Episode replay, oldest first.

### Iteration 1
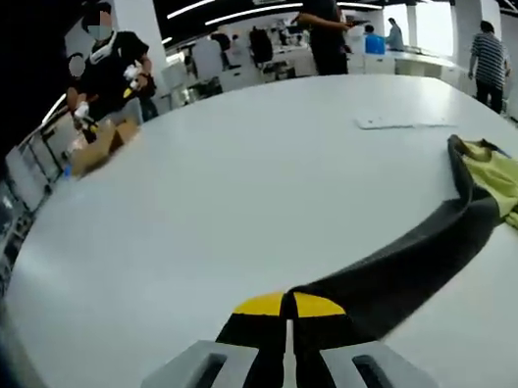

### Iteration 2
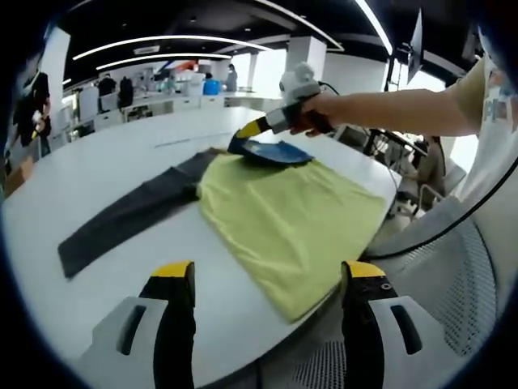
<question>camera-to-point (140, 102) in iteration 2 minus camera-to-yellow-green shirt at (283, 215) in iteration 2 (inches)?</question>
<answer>57 inches</answer>
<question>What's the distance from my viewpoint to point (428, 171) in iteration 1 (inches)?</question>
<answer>10 inches</answer>
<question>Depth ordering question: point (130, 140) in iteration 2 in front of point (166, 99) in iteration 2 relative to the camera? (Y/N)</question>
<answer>Y</answer>
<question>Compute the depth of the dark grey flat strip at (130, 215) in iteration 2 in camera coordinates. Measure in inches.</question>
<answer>8 inches</answer>
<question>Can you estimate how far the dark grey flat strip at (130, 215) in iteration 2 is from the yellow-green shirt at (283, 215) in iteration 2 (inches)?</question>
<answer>10 inches</answer>
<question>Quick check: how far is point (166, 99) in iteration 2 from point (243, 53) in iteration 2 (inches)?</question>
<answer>192 inches</answer>
